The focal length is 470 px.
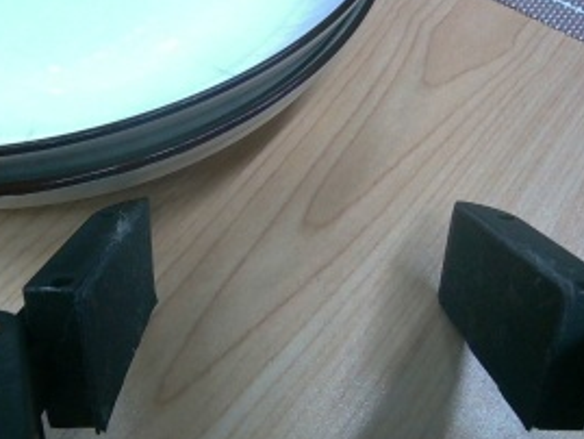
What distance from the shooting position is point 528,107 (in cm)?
13.7

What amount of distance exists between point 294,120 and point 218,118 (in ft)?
0.153

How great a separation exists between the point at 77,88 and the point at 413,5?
0.107 metres

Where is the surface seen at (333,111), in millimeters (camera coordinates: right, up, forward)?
(11, 30, 131)

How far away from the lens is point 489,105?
13.6 cm

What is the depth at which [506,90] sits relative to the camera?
13.9cm

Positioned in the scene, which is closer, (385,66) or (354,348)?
(354,348)

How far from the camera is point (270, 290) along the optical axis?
0.345ft

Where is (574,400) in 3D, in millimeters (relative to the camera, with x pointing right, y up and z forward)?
(39, -25, 68)

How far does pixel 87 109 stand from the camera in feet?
0.373

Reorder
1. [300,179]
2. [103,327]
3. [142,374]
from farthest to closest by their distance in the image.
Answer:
[300,179]
[142,374]
[103,327]

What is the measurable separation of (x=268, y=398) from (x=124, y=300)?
37mm

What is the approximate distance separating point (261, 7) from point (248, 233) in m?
0.066

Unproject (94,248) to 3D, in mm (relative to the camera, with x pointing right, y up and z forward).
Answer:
(-30, -4, 70)

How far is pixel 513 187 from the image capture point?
0.404 ft

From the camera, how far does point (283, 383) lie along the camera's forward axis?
0.096 metres

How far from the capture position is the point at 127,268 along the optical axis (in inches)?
2.96

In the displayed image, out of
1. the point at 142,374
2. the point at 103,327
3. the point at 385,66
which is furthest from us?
the point at 385,66

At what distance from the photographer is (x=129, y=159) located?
0.264 ft

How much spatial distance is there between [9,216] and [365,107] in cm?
9.6

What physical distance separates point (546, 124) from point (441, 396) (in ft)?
0.268

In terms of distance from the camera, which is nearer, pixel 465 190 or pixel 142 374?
pixel 142 374

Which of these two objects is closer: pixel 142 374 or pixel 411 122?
pixel 142 374
